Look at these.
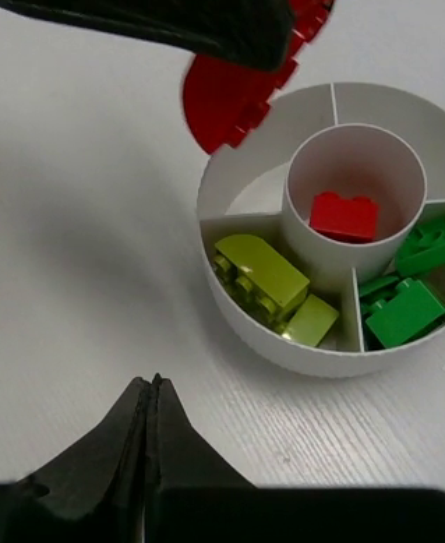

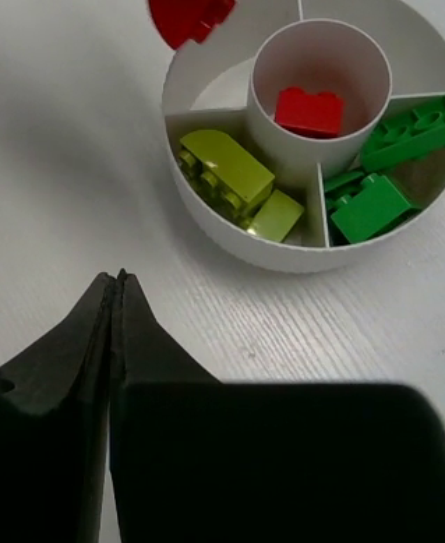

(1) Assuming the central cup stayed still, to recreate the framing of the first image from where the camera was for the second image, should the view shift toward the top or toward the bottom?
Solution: Toward the top
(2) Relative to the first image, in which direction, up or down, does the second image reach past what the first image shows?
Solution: Down
